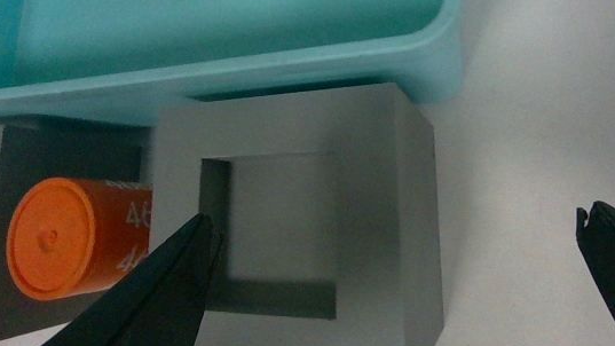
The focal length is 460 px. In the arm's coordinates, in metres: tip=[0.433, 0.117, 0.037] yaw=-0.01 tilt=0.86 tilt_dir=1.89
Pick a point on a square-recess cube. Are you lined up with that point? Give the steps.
Square-recess cube: pixel (314, 181)
Where the gripper would land, going straight down: (418, 226)
Offset right in the image ≈ -0.034 m
Offset up in the image ≈ 0.015 m
Image right, in the arm's axes = (cos(yaw), sin(yaw)) = (cos(-0.01), sin(-0.01)) = (1.000, -0.010)
Image up, in the arm's axes = (-sin(yaw), cos(yaw)) = (0.010, 1.000)
Move = offset right * image right + offset up * image up = -0.034 * (1.000, -0.010) + 0.015 * (0.010, 1.000) = (-0.034, 0.015) m
Goal = tip + move = (0.433, 0.117) + (-0.034, 0.015) = (0.399, 0.132) m
Distance to move = sqrt((-0.034)^2 + 0.015^2) = 0.037 m
Lined up (within 0.02 m)? 0.037 >= 0.02, so no
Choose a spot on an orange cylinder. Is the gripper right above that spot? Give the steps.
Orange cylinder: pixel (78, 230)
Where the gripper would land, going straight down: (418, 226)
Offset right in the image ≈ -0.127 m
Offset up in the image ≈ -0.003 m
Image right, in the arm's axes = (cos(yaw), sin(yaw)) = (cos(-0.01), sin(-0.01)) = (1.000, -0.010)
Image up, in the arm's axes = (-sin(yaw), cos(yaw)) = (0.010, 1.000)
Move = offset right * image right + offset up * image up = -0.127 * (1.000, -0.010) + (-0.003) * (0.010, 1.000) = (-0.127, -0.002) m
Goal = tip + move = (0.433, 0.117) + (-0.127, -0.002) = (0.306, 0.115) m
Distance to move = sqrt((-0.127)^2 + (-0.002)^2) = 0.127 m
Lined up (within 0.02 m)? 0.127 >= 0.02, so no
